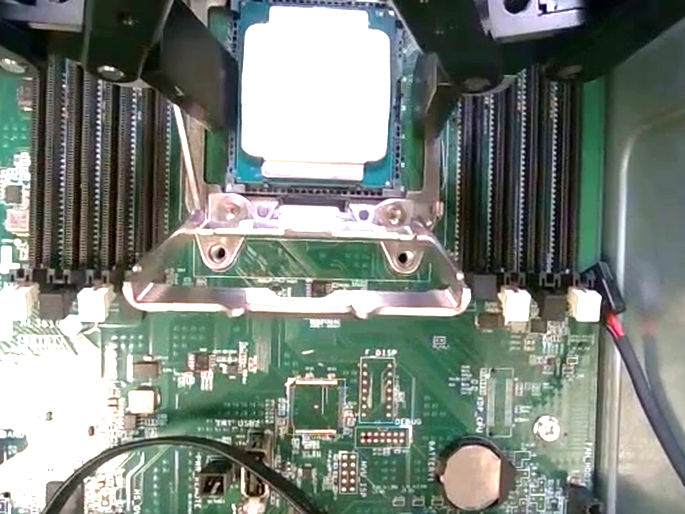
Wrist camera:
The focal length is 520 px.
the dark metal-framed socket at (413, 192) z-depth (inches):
6.1
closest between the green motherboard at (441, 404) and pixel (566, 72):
pixel (566, 72)
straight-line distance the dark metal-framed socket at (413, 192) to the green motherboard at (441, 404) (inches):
2.6
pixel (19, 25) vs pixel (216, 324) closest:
pixel (19, 25)
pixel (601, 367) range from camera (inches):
6.3
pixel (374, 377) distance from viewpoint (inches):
6.2
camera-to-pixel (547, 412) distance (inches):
6.3
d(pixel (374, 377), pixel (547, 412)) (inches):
2.2
